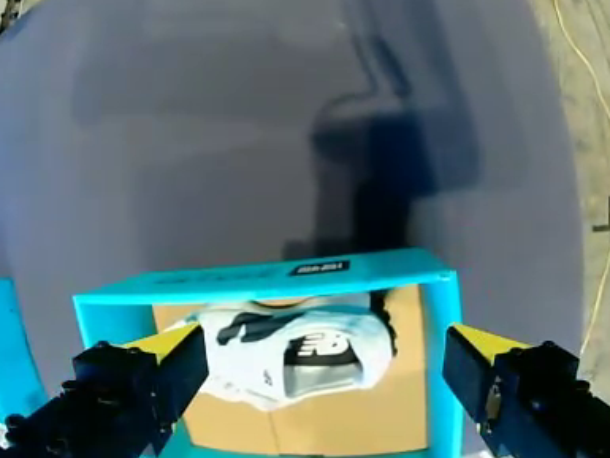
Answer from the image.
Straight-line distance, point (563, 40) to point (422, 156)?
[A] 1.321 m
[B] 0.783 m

A

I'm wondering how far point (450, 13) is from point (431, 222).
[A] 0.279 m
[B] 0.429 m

A

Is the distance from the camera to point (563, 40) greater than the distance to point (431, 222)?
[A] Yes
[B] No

A

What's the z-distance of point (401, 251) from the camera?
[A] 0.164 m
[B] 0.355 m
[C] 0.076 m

B

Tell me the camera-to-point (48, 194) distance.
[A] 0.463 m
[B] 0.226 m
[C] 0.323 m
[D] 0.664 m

A

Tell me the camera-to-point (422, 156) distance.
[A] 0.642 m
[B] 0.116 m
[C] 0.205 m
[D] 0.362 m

D

